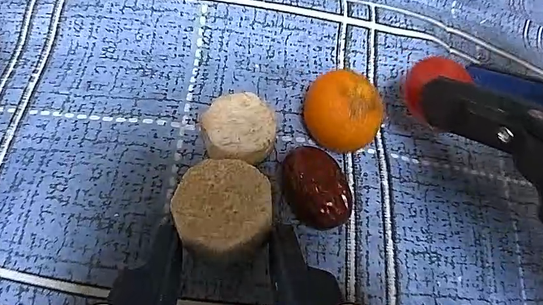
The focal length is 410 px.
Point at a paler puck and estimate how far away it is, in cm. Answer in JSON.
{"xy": [238, 126], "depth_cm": 14.6}
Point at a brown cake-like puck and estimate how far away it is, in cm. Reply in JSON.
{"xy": [221, 208], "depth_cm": 11.2}
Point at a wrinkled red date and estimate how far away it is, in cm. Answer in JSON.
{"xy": [317, 187], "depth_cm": 13.5}
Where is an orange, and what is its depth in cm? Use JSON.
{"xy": [343, 110], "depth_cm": 14.6}
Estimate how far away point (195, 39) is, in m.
0.188
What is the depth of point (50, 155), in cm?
14.9
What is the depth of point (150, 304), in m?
0.083
